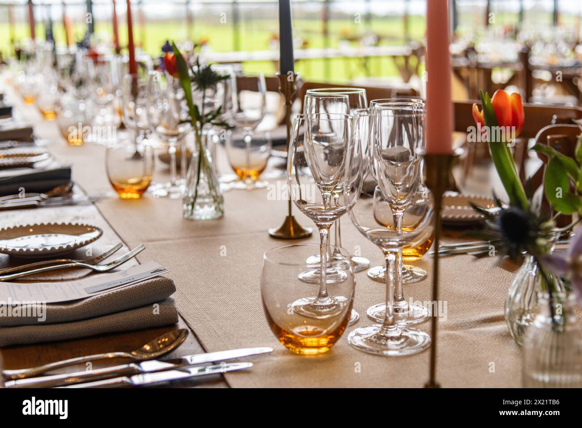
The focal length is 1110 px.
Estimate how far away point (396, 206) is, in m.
1.09
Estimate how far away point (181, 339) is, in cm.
98.6
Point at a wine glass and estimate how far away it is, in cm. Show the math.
Location: (398, 187)
Edges: (396, 104), (401, 321)
Span in the image = sqrt((401 - 396)^2 + (321 - 104)^2) = 217 px
Actual span ≈ 20.9 cm
Distance = focal length * actual span / span in the image = 1110 * 20.9 / 217 = 106.9 cm
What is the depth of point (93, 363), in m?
0.96
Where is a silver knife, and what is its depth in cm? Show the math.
Location: (134, 367)
Edges: (6, 386), (271, 348)
Span in the image = sqrt((271 - 6)^2 + (386 - 348)^2) = 268 px
Actual span ≈ 22.7 cm
Distance = focal length * actual span / span in the image = 1110 * 22.7 / 268 = 94.0 cm
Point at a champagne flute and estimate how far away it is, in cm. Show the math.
Location: (320, 197)
Edges: (319, 114), (324, 317)
Span in the image = sqrt((324 - 319)^2 + (317 - 114)^2) = 203 px
Actual span ≈ 19.9 cm
Distance = focal length * actual span / span in the image = 1110 * 19.9 / 203 = 108.8 cm
